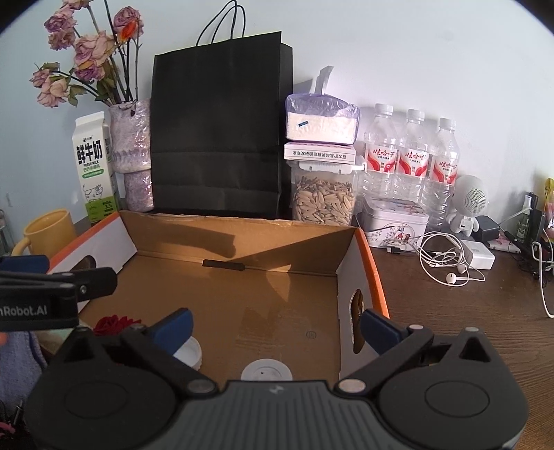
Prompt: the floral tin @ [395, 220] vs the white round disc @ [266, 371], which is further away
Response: floral tin

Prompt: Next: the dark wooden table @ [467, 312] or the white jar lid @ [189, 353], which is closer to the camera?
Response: white jar lid

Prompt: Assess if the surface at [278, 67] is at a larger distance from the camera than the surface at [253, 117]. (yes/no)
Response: no

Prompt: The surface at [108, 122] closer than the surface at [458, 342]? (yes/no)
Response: no

